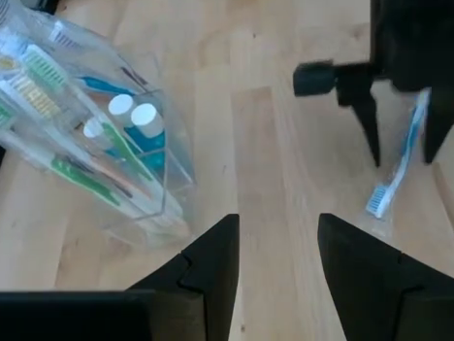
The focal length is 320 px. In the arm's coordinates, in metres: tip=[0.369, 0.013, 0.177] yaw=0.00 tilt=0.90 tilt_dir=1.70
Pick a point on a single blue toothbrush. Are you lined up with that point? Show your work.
Single blue toothbrush: pixel (403, 166)
Going straight down, the gripper lands at: (296, 301)
Gap right in the image ≈ 0.109 m
Gap up in the image ≈ 0.114 m
Image right, in the arm's axes = (cos(yaw), sin(yaw)) = (cos(0.00), sin(0.00)) = (1.000, 0.000)
Image up, in the arm's axes = (-sin(yaw), cos(yaw)) = (0.000, 1.000)
Move = gap right × image right + gap up × image up = 0.109 × (1.000, 0.000) + 0.114 × (0.000, 1.000) = (0.109, 0.114) m
New position = tip + move = (0.369, 0.013) + (0.109, 0.114) = (0.478, 0.127) m
Distance to move = √(0.109² + 0.114²) = 0.158 m
Lined up (within 0.02 m)? 0.158 ≥ 0.02, so no
